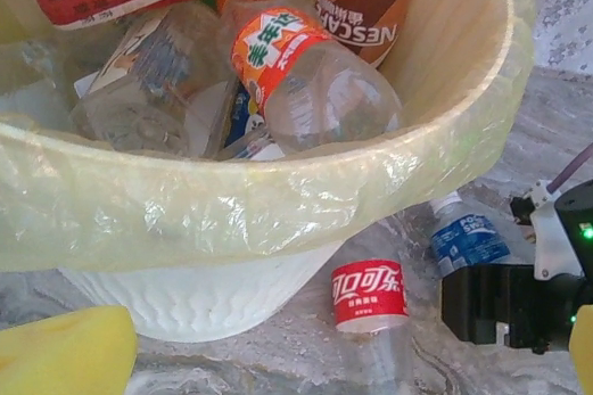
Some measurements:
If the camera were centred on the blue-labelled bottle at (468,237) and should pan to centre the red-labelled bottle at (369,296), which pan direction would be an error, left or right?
right
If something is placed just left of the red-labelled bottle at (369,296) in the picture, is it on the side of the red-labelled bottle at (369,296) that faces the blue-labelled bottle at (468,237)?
no
